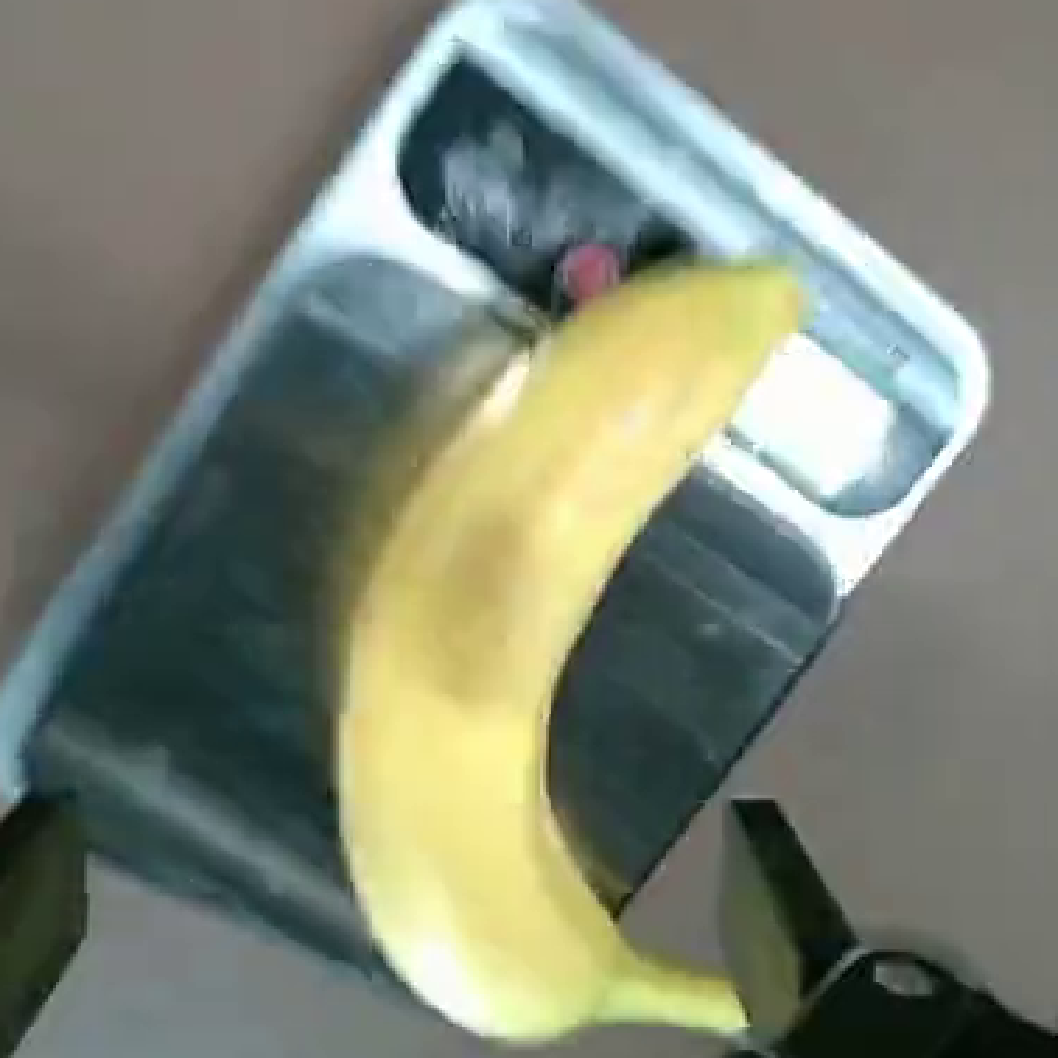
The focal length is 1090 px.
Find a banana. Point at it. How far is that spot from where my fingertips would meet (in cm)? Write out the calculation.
Where the fingertips would meet: at (409, 813), depth ≈ 15.6 cm
Banana: at (502, 544), depth ≈ 19.8 cm
Ahead = object depth - fingertip depth = 19.8 - 15.6 = 4.2 cm
Right of the fingertips ≈ 1.5 cm
Down from the fingertips ≈ -3.5 cm
Distance = √(ahead² + right² + down²) = √(4.2² + 1.5² + (-3.5)²) = 5.7 cm
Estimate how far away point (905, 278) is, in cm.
25.6
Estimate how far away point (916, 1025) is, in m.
0.089
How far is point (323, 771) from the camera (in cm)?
25.3
